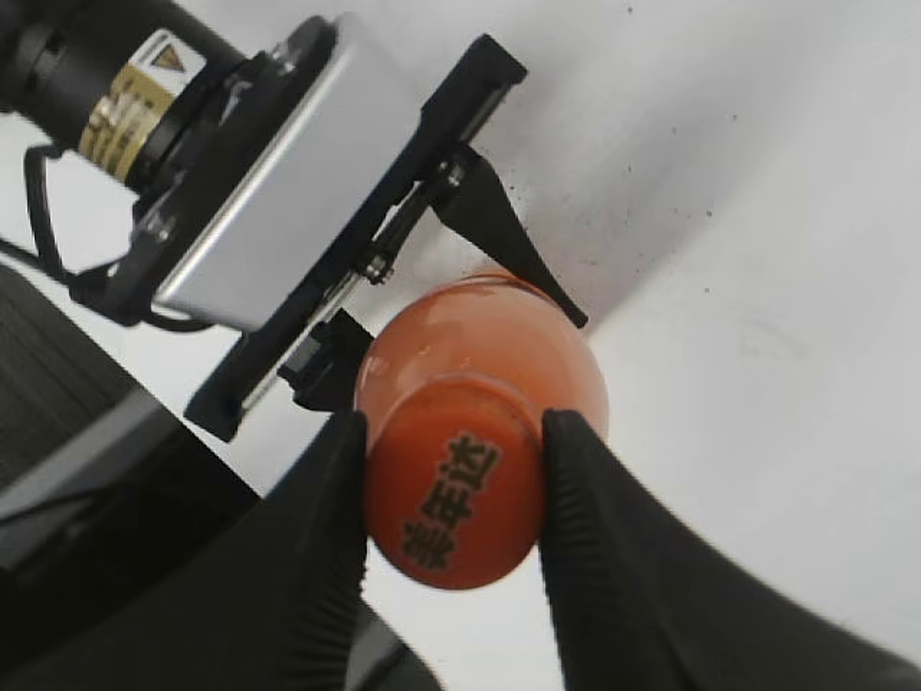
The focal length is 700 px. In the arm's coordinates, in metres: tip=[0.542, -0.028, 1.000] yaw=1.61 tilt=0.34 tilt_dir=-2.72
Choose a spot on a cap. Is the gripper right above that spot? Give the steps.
Cap: pixel (454, 491)
Spot straight below the gripper: (457, 467)
Error right in the image ≈ 0.001 m
Error up in the image ≈ 0.001 m
Image right, in the arm's axes = (cos(yaw), sin(yaw)) = (cos(1.61), sin(1.61)) = (-0.039, 0.999)
Image up, in the arm's axes = (-sin(yaw), cos(yaw)) = (-0.999, -0.039)
Move = error right × image right + error up × image up = 0.001 × (-0.039, 0.999) + 0.001 × (-0.999, -0.039) = (-0.001, 0.001) m
Target = tip + move = (0.542, -0.028) + (-0.001, 0.001) = (0.541, -0.027) m
Length of the move = √((-0.001)² + 0.001²) = 0.001 m
Lined up (within 0.02 m)? 0.001 < 0.02, so yes
